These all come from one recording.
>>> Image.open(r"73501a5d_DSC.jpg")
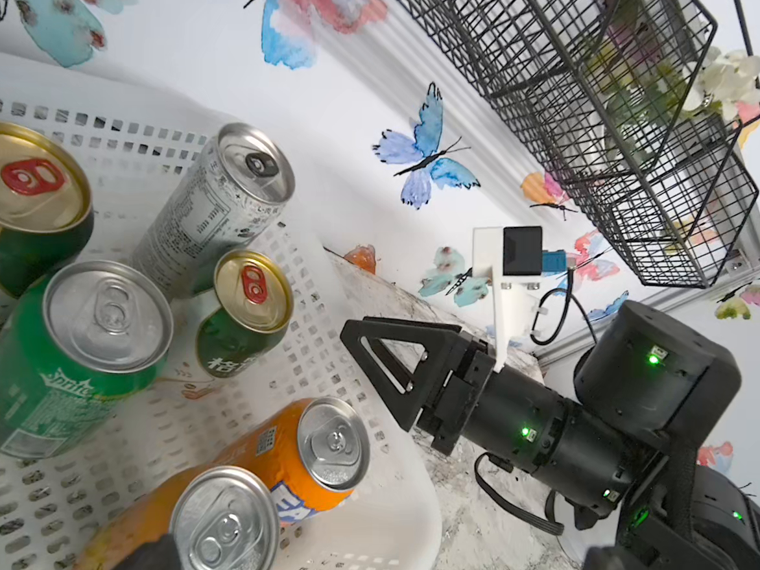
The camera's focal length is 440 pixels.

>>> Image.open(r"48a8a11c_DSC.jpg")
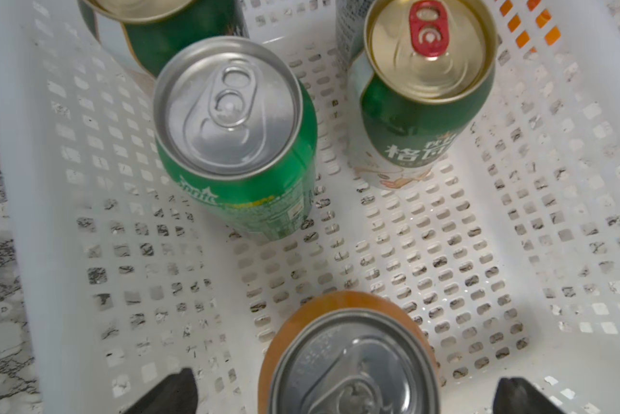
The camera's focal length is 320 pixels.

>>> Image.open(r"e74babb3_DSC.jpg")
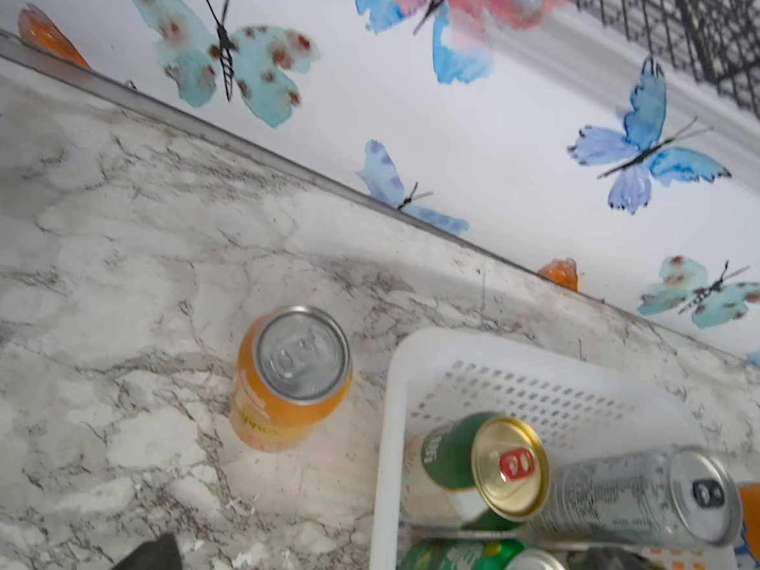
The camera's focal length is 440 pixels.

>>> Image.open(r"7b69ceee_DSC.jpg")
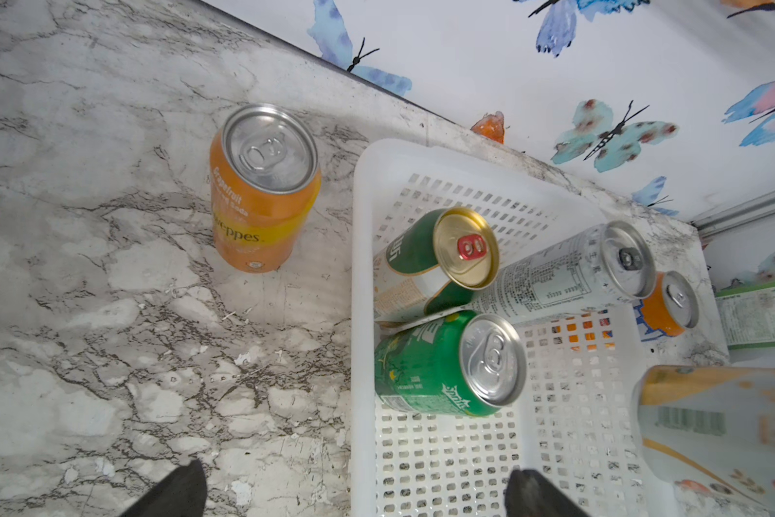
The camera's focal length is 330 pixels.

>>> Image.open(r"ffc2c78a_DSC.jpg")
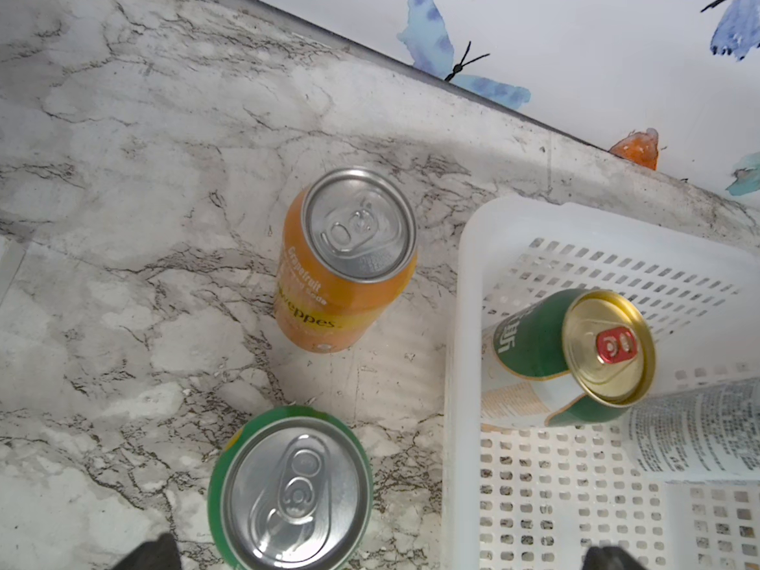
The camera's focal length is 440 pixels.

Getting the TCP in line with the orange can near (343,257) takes 1.5 centimetres left and 2.4 centimetres up.
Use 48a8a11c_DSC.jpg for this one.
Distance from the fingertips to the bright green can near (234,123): 9.0 centimetres.
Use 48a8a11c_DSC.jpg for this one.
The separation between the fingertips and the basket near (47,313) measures 10.7 centimetres.
